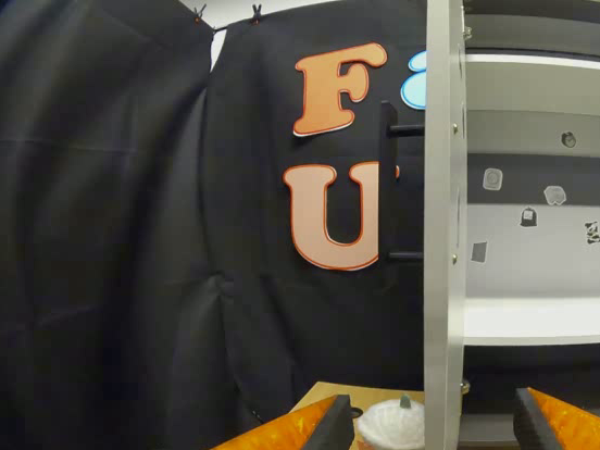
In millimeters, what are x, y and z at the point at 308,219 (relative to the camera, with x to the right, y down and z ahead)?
(23, -20, 1031)

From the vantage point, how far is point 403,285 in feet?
2.980

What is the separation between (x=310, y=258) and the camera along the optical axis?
1032 mm

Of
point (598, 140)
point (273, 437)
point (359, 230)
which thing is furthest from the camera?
point (359, 230)

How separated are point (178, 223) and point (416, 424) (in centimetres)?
90.9

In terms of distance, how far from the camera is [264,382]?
1.069 metres

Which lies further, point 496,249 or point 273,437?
point 496,249

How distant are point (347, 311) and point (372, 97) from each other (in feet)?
2.360

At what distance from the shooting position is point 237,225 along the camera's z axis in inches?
44.76

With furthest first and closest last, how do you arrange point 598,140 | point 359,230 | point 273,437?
1. point 359,230
2. point 598,140
3. point 273,437

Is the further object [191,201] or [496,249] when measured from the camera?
[191,201]

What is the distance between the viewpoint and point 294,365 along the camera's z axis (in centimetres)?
108.3

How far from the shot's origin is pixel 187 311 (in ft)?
3.376

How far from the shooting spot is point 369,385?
97.8cm

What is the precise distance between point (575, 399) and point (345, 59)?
3.864ft

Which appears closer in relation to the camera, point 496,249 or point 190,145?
point 496,249

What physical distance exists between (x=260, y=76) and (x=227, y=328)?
3.158ft

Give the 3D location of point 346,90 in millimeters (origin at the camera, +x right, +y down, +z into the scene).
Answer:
(112, -464, 994)

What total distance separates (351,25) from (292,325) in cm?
113.7

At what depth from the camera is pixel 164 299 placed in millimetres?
984

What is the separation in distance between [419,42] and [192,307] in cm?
114.9

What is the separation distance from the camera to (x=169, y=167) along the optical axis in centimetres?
105.5

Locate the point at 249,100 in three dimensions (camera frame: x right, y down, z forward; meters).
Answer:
(-0.208, -0.482, 1.154)
